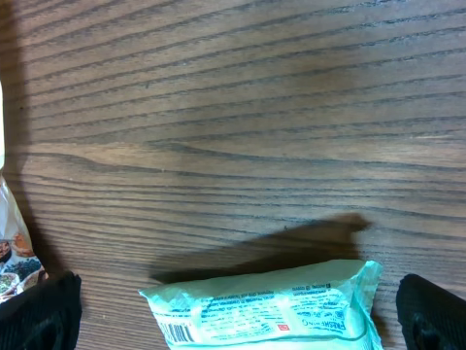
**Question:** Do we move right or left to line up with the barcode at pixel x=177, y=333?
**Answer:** left

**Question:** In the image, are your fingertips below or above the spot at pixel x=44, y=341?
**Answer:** Above.

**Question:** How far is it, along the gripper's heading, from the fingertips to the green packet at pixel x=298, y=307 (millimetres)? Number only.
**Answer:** 30

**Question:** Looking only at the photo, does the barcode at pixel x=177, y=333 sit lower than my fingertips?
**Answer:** Yep.

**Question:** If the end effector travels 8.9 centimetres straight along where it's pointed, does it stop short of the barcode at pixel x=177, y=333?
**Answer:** Nope.

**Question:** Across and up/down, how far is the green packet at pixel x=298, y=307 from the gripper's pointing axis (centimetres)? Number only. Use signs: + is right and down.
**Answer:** [+2, +4]

